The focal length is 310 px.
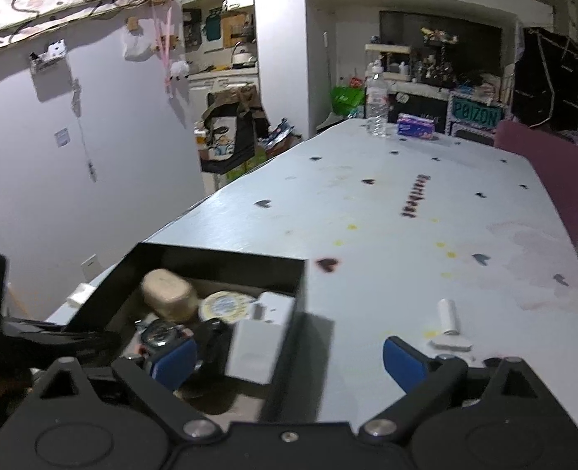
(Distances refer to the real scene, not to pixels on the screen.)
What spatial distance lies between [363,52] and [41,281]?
2545 mm

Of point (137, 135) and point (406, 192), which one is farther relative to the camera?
point (137, 135)

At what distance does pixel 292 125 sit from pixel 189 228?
201.7 cm

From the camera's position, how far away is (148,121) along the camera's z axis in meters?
1.15

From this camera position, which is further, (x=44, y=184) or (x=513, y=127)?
(x=513, y=127)

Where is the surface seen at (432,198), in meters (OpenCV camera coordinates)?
(0.272, -0.074, 0.541)

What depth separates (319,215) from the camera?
1.620 feet

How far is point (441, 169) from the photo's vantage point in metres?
0.67

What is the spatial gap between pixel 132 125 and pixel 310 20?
1525mm

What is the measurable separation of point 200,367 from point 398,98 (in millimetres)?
2098

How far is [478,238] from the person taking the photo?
42.4cm

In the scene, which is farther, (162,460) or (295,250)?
(295,250)

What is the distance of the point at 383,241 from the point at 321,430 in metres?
0.40

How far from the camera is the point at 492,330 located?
0.901ft

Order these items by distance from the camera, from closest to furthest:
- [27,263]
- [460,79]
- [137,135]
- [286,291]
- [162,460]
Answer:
[162,460], [286,291], [27,263], [137,135], [460,79]

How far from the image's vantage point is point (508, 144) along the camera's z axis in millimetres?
1368

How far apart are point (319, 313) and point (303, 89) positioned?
2109mm

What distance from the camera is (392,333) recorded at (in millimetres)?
287

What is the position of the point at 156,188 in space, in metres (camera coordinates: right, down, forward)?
(-0.591, -0.217, 1.286)

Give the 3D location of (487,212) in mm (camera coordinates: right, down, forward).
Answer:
(374, -50, 496)

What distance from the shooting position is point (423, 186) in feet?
1.91

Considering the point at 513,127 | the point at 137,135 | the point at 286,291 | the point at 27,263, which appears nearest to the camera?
the point at 286,291

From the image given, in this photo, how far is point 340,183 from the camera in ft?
1.95
